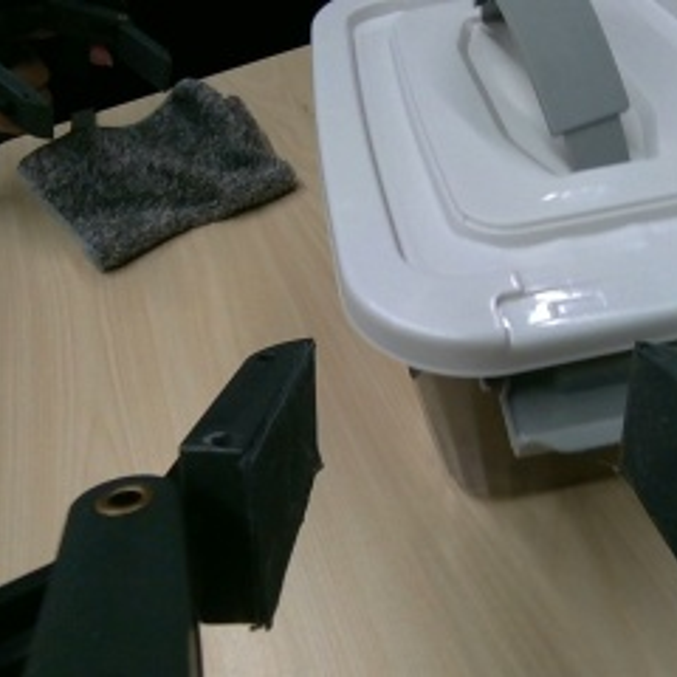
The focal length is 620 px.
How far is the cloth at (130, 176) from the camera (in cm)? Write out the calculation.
Actual size ≈ 14.9 cm
Opposite edges: (51, 211), (255, 123)
Apparent size = sqrt((255 - 51)^2 + (211 - 123)^2) = 222 px
Depth = focal length * actual size / apparent size = 620 * 14.9 / 222 = 41.6 cm
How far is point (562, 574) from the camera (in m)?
0.237
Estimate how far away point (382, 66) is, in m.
0.255
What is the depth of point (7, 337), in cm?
36.6
